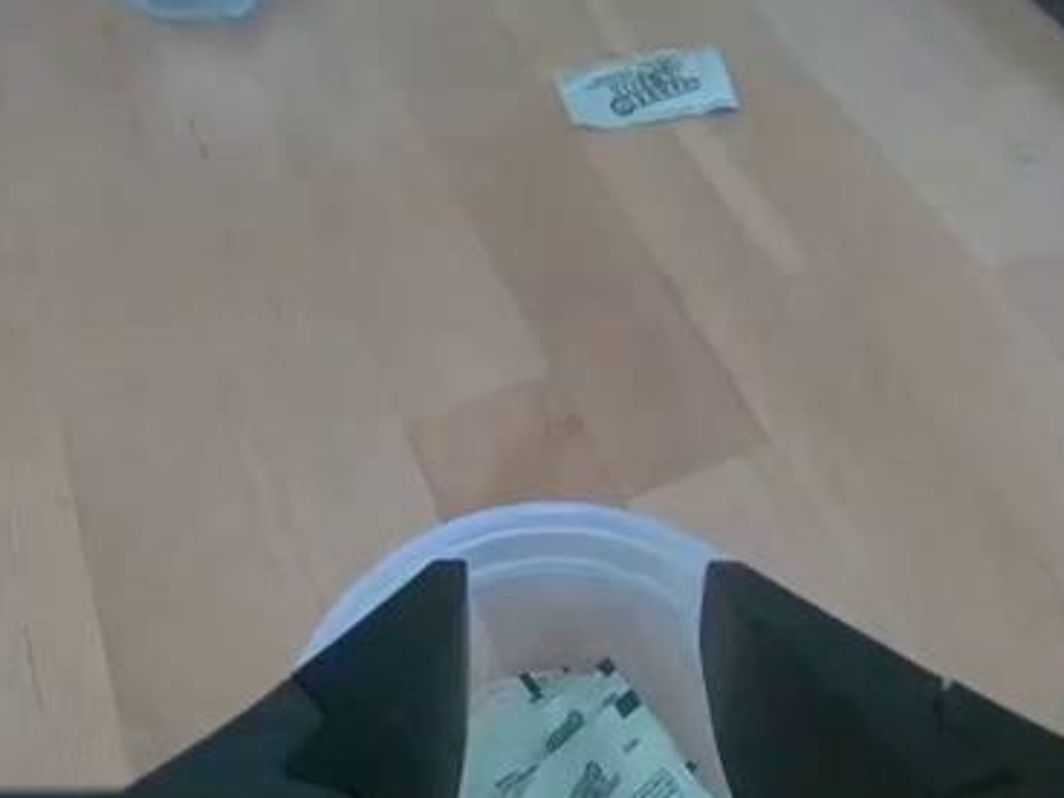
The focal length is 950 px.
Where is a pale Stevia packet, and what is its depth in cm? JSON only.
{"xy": [657, 85], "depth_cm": 33.9}
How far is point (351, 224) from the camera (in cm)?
30.9
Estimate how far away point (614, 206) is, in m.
0.31
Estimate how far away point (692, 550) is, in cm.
19.2
